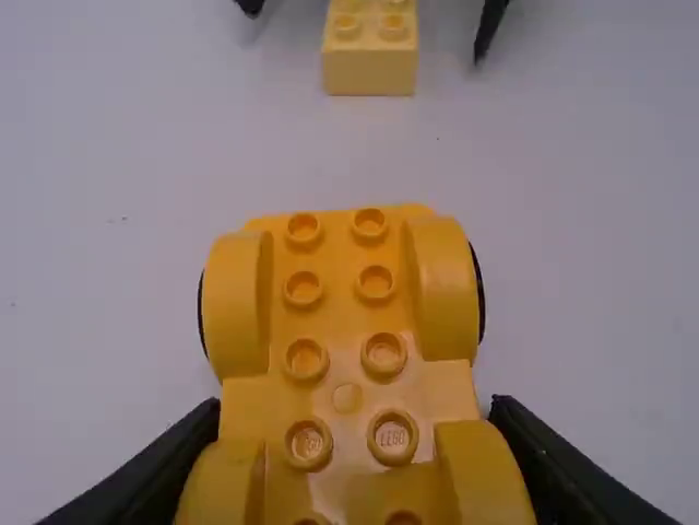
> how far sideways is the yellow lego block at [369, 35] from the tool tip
3 mm to the right
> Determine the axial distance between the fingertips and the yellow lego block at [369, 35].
94 mm
